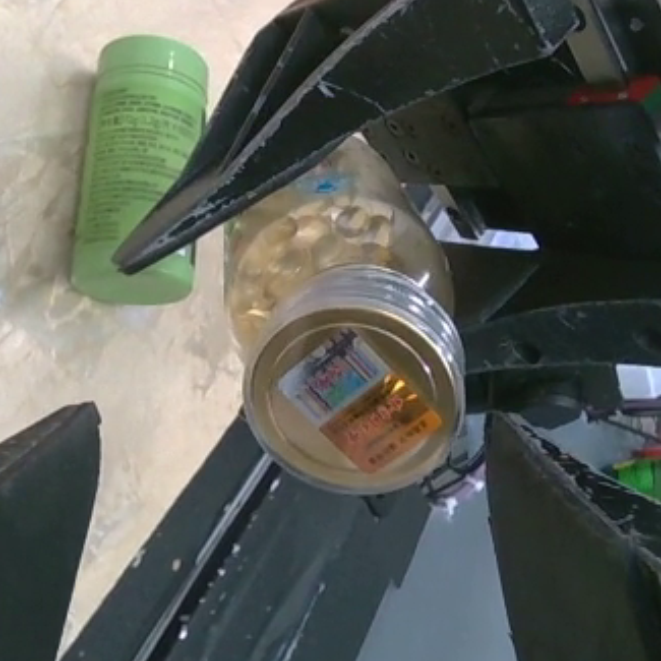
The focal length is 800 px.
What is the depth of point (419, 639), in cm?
48.7
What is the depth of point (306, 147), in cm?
17.1
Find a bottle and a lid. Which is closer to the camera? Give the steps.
Bottle: pixel (149, 90), depth ≈ 32.7 cm
Lid: pixel (352, 381), depth ≈ 14.4 cm
Compare the depths: 14.4 < 32.7
Answer: lid
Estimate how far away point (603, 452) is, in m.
0.81
